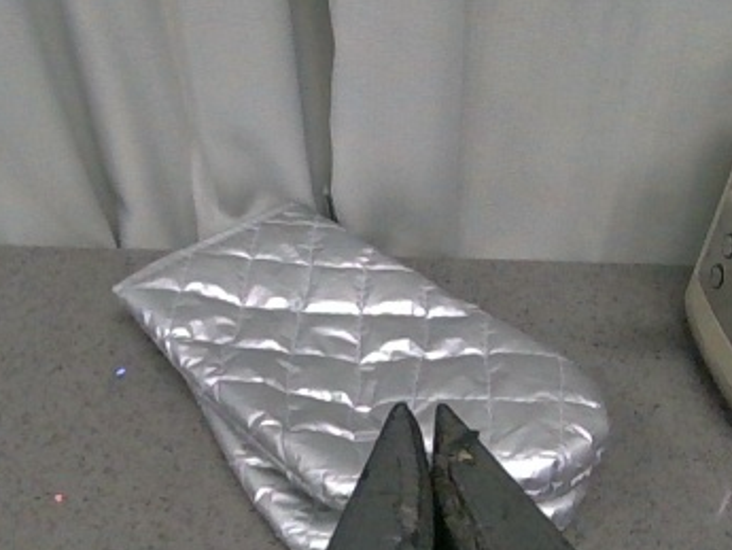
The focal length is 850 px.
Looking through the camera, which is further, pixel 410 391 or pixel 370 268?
pixel 370 268

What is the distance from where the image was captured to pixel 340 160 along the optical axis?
0.544 meters

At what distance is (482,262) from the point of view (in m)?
0.610

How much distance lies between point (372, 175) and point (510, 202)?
10.2cm

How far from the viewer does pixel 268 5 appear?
0.485m

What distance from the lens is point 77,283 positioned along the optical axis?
22.09 inches

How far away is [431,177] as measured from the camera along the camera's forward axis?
56.1cm

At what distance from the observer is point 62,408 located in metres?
0.465

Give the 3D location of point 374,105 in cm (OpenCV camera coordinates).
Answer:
(0.5, -10.3, 51.5)

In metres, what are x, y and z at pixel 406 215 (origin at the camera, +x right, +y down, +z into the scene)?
(0.027, -0.040, 0.578)

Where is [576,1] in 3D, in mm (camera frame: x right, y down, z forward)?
(123, -160, 501)

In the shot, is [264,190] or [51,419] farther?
[264,190]

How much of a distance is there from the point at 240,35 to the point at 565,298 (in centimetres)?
27.3

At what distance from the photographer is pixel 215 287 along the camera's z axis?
0.499 m

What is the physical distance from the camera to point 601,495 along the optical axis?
439 mm

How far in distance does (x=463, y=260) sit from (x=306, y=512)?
0.267 metres

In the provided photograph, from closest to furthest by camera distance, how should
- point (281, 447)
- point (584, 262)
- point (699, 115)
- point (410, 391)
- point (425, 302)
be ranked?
1. point (281, 447)
2. point (410, 391)
3. point (425, 302)
4. point (699, 115)
5. point (584, 262)

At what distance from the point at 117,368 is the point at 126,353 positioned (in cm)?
1.4

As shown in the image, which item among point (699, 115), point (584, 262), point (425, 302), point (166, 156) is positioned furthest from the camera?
point (584, 262)

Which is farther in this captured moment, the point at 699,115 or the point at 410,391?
the point at 699,115

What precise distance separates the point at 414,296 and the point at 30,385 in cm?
22.8

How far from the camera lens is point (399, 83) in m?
0.507

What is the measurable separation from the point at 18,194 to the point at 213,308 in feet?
0.609
